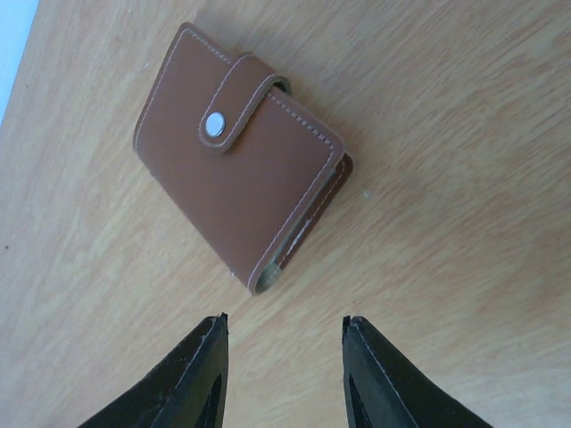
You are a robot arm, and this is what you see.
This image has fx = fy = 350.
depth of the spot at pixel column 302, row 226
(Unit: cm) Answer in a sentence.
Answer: The spot at pixel column 302, row 226 has a depth from the camera of 13.7 centimeters.
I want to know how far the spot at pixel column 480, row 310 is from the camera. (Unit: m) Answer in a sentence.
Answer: Along the camera's viewing axis, the spot at pixel column 480, row 310 is 0.110 meters out.
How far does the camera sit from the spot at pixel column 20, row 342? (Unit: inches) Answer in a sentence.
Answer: The depth of the spot at pixel column 20, row 342 is 14.0 inches.
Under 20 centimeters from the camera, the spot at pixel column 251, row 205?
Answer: Yes.
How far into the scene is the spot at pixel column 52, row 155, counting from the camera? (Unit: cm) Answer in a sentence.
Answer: The estimated depth of the spot at pixel column 52, row 155 from the camera is 28.7 centimeters.
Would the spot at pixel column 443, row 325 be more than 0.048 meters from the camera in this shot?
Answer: Yes.
